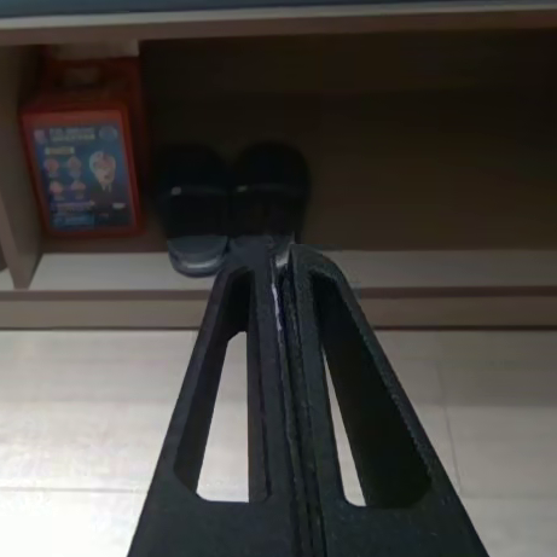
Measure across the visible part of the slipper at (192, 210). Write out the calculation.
Actual span ≈ 9.6 cm
Endpoints: (157, 210), (227, 210)
Span in the image = 227 − 157 = 70 px
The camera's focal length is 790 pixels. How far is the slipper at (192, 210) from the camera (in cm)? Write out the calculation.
Depth = focal length × actual span / span in the image = 790 × 9.6 / 70 = 108.3 cm
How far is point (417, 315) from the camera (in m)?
1.022
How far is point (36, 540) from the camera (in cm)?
84.9
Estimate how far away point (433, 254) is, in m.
1.032
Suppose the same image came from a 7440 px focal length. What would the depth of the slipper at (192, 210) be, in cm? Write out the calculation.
Depth = focal length × actual span / span in the image = 7440 × 9.6 / 70 = 1020.3 cm
